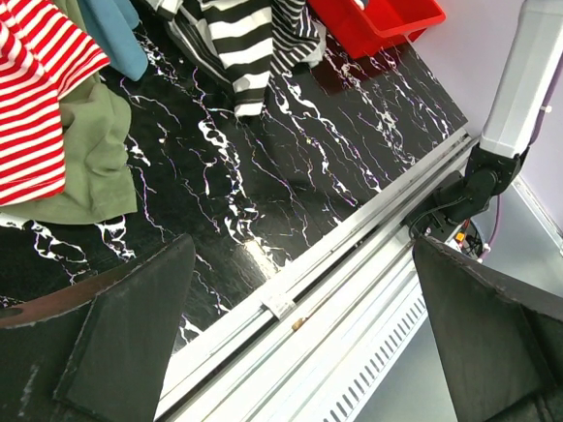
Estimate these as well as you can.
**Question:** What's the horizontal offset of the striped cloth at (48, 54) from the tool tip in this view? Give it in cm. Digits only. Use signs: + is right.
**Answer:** -21.6

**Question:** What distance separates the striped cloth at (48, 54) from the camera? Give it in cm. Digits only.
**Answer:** 30.8

